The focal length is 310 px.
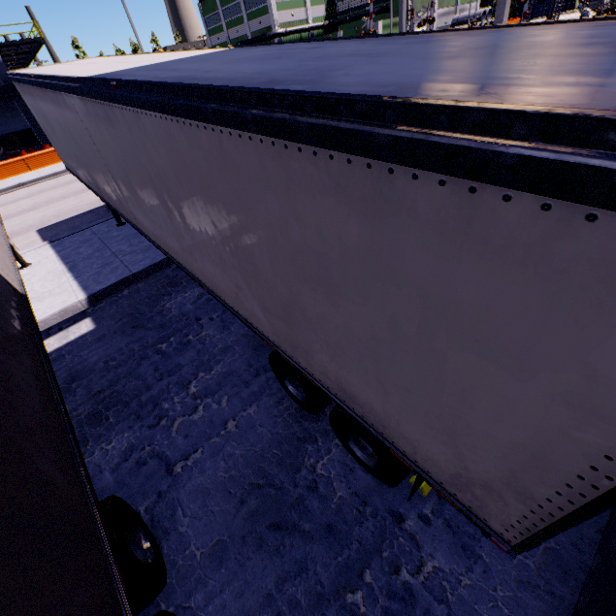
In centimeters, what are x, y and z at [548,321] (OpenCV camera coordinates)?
(92, 5, 119)

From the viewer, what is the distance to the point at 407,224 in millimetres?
1433

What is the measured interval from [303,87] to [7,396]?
3.44 metres

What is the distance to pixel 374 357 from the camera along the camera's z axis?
2291mm

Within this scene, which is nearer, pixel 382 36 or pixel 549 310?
pixel 549 310

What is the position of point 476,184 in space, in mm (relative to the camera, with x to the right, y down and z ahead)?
(608, -444, 1116)

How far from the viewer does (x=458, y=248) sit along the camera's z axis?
4.29 ft

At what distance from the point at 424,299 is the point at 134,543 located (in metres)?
4.06

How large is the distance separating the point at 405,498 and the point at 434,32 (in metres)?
5.11

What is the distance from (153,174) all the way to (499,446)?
175 inches

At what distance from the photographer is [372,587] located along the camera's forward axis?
10.4 feet

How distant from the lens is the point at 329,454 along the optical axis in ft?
13.7

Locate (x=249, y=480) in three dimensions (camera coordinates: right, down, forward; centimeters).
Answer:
(-76, 226, 407)

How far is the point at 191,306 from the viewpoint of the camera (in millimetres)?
6942

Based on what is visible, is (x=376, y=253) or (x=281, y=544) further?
(x=281, y=544)

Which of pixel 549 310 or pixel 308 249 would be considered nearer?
pixel 549 310

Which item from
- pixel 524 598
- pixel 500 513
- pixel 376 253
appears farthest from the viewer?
pixel 524 598

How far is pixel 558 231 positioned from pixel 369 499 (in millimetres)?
3739

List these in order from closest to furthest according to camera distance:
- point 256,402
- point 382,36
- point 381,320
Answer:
point 381,320, point 382,36, point 256,402

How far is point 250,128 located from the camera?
1.90 m

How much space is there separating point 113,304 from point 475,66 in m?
8.05

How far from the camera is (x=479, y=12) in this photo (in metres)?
55.8

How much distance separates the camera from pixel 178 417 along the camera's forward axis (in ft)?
16.1
